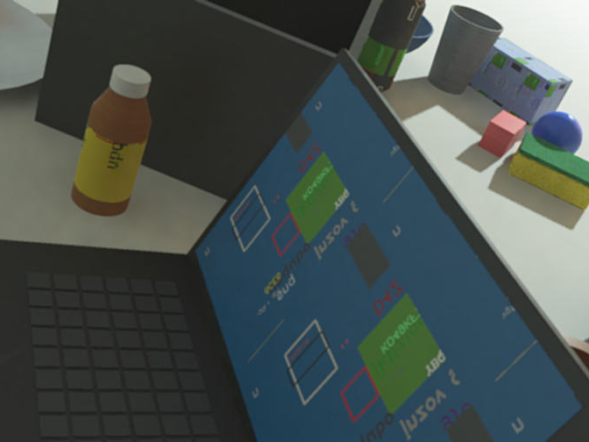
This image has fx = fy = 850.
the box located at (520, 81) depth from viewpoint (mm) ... 1234
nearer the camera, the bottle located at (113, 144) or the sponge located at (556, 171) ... bottle
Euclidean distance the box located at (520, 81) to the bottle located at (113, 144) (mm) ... 743
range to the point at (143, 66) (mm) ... 752
